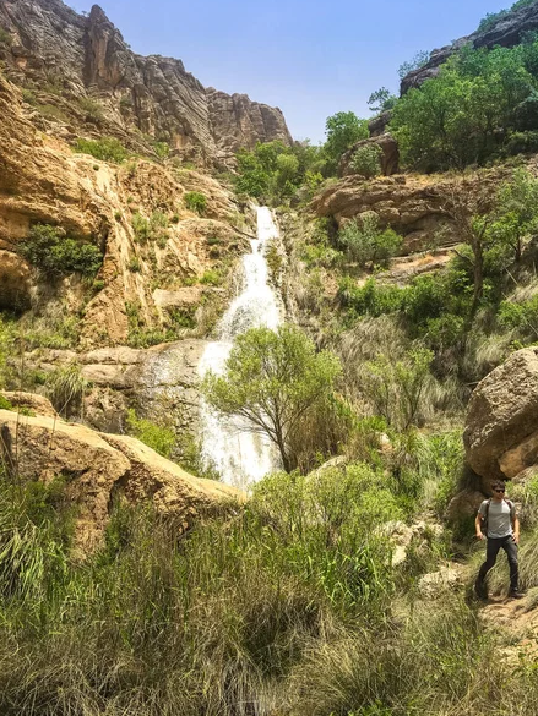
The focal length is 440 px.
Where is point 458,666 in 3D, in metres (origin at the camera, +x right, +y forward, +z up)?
(1.49, 3.44, -2.41)

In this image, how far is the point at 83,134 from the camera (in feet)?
107

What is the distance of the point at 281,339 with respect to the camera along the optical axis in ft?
41.6

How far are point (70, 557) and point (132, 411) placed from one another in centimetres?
992

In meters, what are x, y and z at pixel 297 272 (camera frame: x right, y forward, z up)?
(1.65, 25.93, 5.05)

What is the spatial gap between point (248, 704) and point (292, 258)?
25.5 metres

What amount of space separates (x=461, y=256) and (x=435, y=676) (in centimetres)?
1614

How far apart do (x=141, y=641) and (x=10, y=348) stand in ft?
37.1

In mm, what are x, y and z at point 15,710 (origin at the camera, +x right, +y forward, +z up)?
(-1928, 3334, -2682)

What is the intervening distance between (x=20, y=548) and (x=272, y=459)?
1087cm

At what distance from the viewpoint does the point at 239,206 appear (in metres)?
35.1

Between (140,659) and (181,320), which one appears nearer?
(140,659)

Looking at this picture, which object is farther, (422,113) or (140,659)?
(422,113)

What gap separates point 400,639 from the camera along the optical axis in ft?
13.0

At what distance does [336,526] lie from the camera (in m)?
5.97

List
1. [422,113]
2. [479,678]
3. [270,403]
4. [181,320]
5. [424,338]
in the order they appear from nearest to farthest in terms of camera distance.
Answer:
[479,678] → [270,403] → [424,338] → [181,320] → [422,113]

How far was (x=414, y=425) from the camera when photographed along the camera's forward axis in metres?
13.4

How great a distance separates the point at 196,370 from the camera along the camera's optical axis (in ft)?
57.3

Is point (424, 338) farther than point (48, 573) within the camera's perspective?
Yes

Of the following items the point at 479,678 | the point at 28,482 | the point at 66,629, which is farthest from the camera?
the point at 28,482

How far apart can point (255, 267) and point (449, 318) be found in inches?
529

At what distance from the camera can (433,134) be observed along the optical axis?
29891 millimetres

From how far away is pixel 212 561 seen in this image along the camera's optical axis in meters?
4.55
